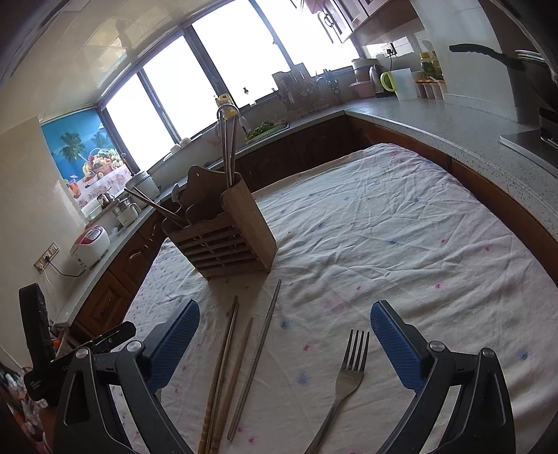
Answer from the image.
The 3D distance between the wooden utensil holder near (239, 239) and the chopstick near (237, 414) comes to 0.225 m.
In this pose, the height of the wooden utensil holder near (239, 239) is 0.162 m.
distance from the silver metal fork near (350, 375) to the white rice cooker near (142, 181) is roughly 2.057 m
